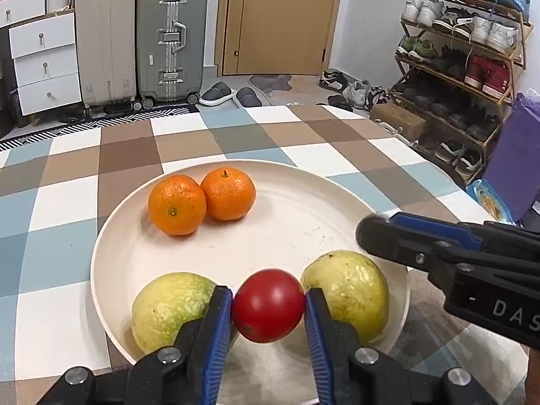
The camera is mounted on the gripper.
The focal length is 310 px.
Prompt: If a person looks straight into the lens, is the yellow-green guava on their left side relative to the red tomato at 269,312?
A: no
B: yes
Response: A

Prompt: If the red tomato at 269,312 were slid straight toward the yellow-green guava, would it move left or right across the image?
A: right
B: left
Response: B

